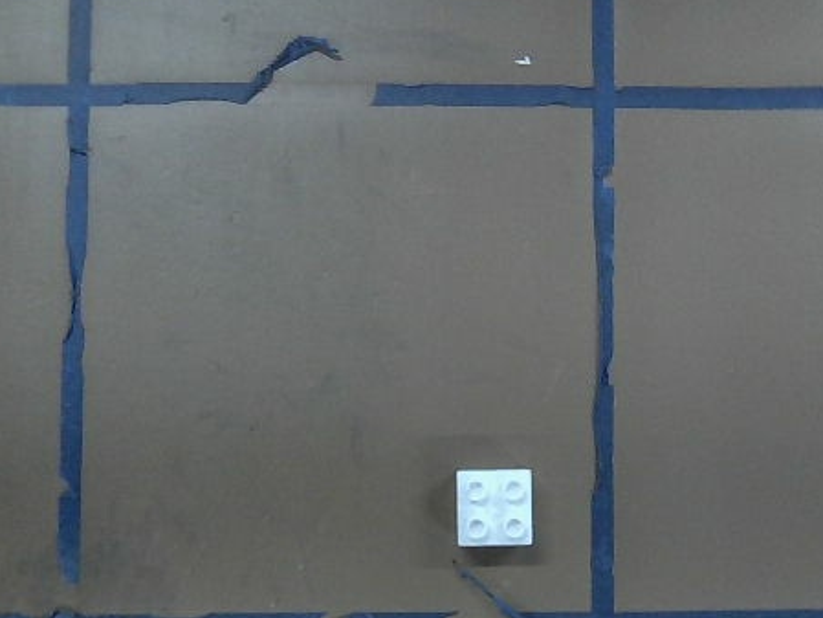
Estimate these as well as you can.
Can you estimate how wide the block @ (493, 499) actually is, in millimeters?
31 mm
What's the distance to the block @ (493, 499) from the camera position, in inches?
14.1 in
